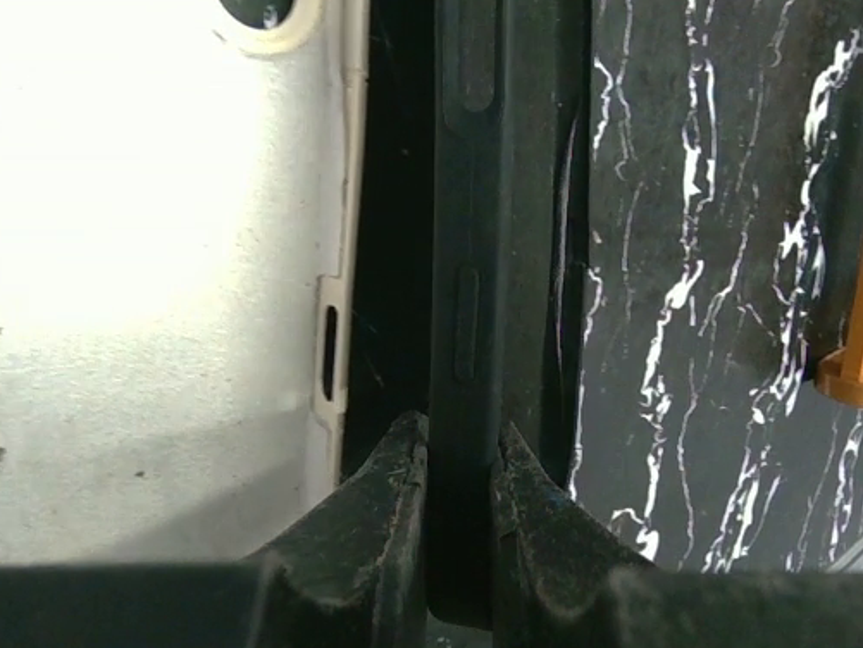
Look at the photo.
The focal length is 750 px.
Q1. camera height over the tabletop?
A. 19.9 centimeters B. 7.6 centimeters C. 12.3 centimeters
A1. C

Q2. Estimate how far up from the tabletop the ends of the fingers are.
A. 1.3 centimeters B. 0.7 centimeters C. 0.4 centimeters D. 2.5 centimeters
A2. D

